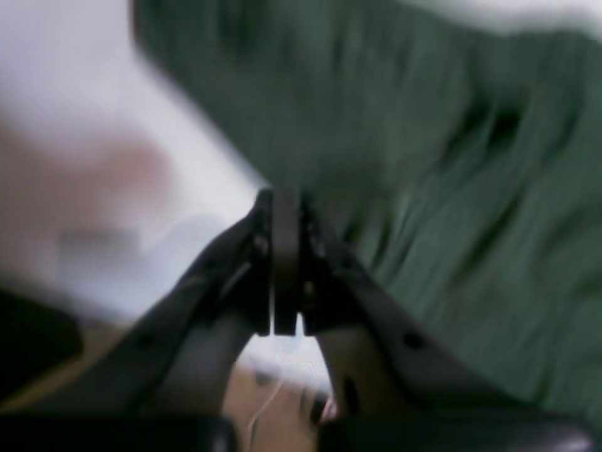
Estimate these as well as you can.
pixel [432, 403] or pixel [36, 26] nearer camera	Pixel [432, 403].
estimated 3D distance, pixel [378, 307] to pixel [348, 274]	1.2 centimetres.
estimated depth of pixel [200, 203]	19.8 centimetres.
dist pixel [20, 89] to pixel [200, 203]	12.5 centimetres.
